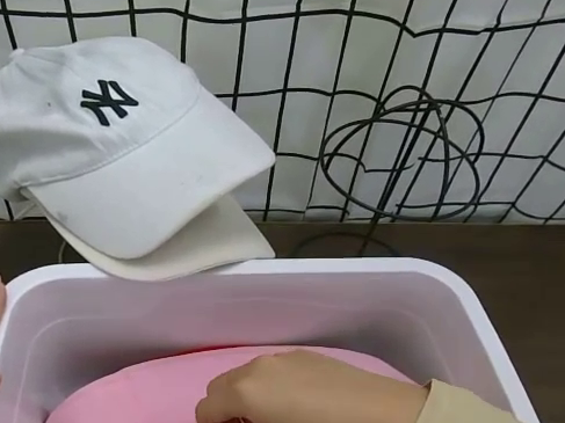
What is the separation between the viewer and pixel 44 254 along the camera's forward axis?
608 mm

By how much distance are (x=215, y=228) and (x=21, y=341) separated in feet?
0.54

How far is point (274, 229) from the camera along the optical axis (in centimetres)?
68.4

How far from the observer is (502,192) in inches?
29.21

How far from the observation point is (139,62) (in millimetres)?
426

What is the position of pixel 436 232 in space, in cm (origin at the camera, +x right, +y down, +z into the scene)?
(19.2, 3.1, 72.5)

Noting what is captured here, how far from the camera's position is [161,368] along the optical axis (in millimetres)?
435

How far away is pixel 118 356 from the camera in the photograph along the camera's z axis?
1.447 feet

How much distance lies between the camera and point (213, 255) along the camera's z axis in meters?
0.40

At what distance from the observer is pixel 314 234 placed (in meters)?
0.68

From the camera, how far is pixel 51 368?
41.6 cm

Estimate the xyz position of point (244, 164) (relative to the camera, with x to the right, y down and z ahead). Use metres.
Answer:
(-0.026, -0.035, 0.386)

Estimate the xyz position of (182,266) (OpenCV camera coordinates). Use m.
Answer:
(-0.068, 0.042, 0.381)
